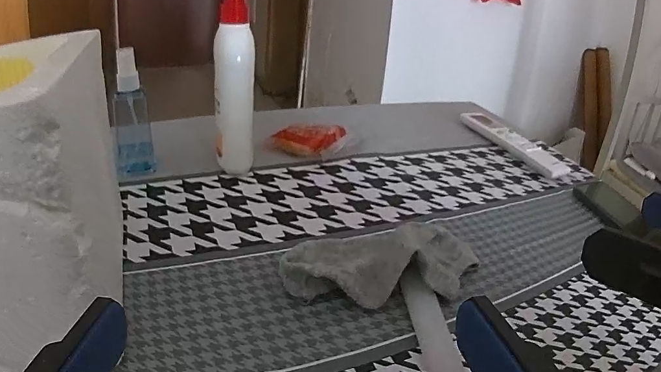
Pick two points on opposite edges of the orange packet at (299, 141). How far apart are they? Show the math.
Physical size ≈ 7.9 cm
Endpoints: (270, 141), (341, 141)
Size in pixels = 341 − 270 = 71 px
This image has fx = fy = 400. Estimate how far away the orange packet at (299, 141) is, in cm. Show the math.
Distance from the camera = focal length × physical size / size in pixels = 400 × 7.9 / 71 = 44.5 cm
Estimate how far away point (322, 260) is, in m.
0.278
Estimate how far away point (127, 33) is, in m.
3.356
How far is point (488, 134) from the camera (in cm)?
51.5
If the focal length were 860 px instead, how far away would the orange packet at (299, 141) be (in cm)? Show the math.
Distance from the camera = focal length × physical size / size in pixels = 860 × 7.9 / 71 = 95.7 cm
